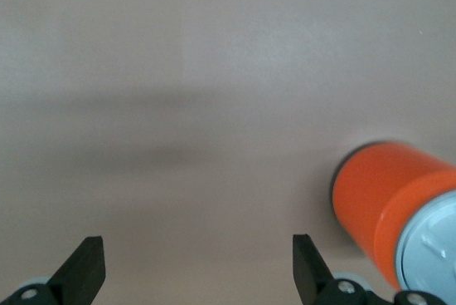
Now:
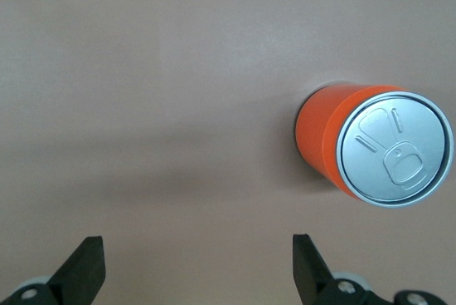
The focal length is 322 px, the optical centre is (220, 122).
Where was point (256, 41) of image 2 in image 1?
[295, 87]
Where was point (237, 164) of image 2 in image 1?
[263, 223]
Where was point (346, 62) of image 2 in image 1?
[398, 117]
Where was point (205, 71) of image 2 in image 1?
[233, 119]
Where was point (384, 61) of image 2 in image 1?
[443, 118]
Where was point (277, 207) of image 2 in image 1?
hidden
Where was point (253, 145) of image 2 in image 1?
[283, 204]
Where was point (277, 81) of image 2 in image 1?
[316, 133]
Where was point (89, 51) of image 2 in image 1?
[102, 88]
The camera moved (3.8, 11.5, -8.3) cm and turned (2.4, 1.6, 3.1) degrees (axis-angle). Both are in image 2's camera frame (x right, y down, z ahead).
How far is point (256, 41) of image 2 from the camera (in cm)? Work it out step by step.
In image 1: (295, 87)
Lens distortion: small
With the camera's turn undone = (295, 87) rotated by (-2.4, -1.6, -3.1) degrees = (284, 97)
Disparity in y = 97 − 41 = 56 px
Pixels from centre = 97 − 122 = -25 px
Depth = (focal length × move down − pixels from centre × move ahead) / disparity = (322 × 11.5 − (-25) × (-8.3)) / 56 = (3703 − 207.5) / 56 = 3495.5 / 56 = 62.4 cm
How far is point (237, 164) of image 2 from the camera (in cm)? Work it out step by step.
In image 1: (263, 223)
Lens distortion: small
With the camera's turn undone = (263, 223) rotated by (-2.4, -1.6, -3.1) degrees = (260, 235)
Disparity in y = 235 − 164 = 71 px
Pixels from centre = 235 − 122 = 113 px
Depth = (focal length × move down − pixels from centre × move ahead) / disparity = (322 × 11.5 − 113 × (-8.3)) / 71 = (3703 − (-937.9)) / 71 = 4640.9 / 71 = 65.4 cm
